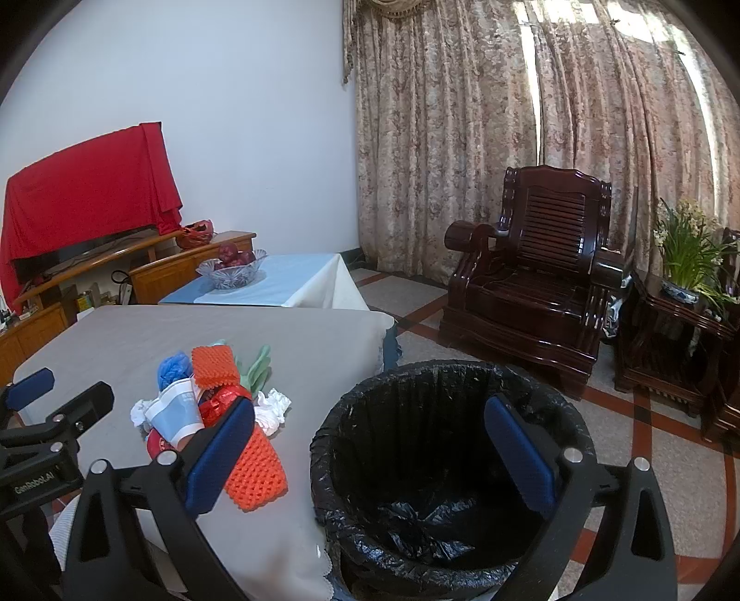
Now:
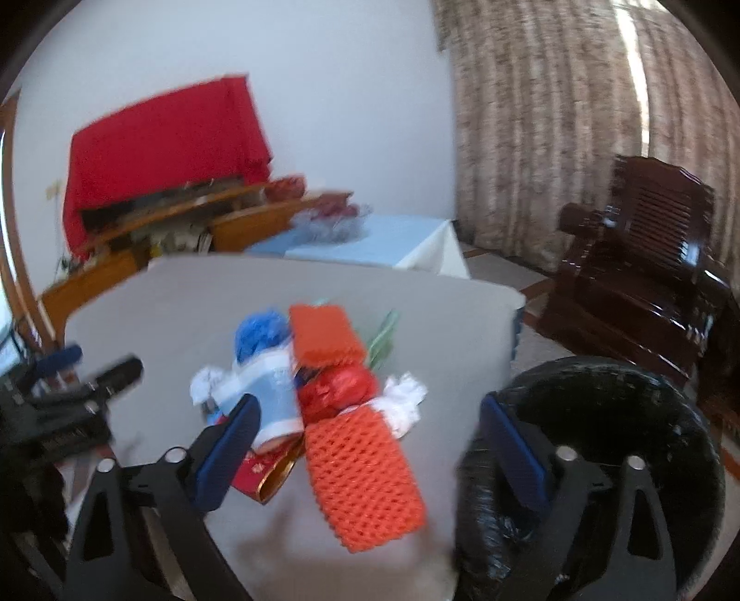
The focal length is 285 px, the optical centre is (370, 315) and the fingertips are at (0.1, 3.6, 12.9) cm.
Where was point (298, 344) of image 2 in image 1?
[195, 375]
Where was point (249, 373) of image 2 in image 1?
[167, 397]
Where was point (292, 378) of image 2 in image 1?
[194, 398]
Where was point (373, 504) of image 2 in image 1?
[252, 477]
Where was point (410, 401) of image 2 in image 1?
[276, 408]
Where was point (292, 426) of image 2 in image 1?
[196, 428]
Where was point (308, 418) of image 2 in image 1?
[207, 424]
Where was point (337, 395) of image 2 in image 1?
[224, 407]
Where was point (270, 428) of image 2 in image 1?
[182, 431]
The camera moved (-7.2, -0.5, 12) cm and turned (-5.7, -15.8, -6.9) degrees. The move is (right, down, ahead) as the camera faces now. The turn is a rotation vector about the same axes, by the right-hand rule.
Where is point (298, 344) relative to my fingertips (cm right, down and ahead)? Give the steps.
Same point in image 1: (195, 375)
Lens distortion: too large to triangulate
Estimated depth: about 25.3 cm
Right of the camera = (x - centre x) * depth / focal length = (298 - 370) * 25.3 / 285 = -6.4 cm
Down from the camera = (y - centre y) * depth / focal length = (344 - 315) * 25.3 / 285 = 2.6 cm
Offset = (right, down, depth) - fingertips = (-6.4, 2.6, 25.3) - (0.1, 3.6, 12.9) = (-6.5, -1.0, 12.4) cm
If I closed now, would that point be between the fingertips? no
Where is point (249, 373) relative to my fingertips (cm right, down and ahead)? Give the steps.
Same point in image 1: (167, 397)
Lens distortion: too large to triangulate
Estimated depth: about 22.8 cm
Right of the camera: about -10.4 cm
Down from the camera: about 5.0 cm
Offset = (right, down, depth) - fingertips = (-10.4, 5.0, 22.8) - (0.1, 3.6, 12.9) = (-10.5, 1.4, 9.9) cm
If I closed now, would that point be between the fingertips? no
